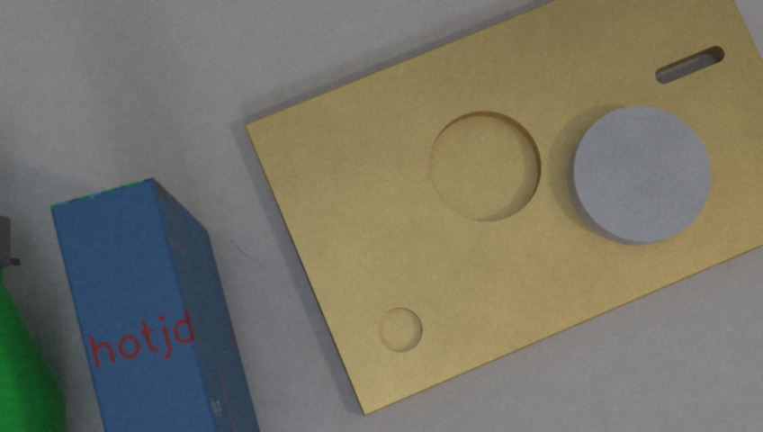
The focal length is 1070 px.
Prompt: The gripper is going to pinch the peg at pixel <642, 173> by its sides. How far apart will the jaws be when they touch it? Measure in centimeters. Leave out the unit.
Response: 4.1

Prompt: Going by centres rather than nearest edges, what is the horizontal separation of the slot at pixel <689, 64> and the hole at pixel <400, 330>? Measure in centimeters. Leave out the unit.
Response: 12.3

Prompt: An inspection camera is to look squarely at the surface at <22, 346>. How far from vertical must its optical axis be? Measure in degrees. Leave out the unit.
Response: 73

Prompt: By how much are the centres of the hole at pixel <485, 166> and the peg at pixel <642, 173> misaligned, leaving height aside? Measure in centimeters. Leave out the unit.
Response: 4.6

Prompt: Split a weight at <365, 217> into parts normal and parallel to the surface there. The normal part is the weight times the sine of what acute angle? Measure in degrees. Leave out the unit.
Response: 90

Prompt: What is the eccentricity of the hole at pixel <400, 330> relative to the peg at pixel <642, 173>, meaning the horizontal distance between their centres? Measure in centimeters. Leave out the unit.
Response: 8.6

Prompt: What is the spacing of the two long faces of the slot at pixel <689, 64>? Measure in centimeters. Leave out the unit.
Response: 0.5

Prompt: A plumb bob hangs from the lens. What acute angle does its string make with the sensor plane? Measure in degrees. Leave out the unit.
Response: 82

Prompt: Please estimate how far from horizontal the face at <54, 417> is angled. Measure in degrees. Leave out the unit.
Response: 80

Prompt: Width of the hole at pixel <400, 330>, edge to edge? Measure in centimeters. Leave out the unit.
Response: 1.3

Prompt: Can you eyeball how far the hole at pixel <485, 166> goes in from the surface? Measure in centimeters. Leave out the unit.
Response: 0.7

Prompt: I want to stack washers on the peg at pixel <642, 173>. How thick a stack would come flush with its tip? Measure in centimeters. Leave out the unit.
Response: 1.0

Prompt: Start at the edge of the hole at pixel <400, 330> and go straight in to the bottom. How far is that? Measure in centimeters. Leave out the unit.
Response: 0.4

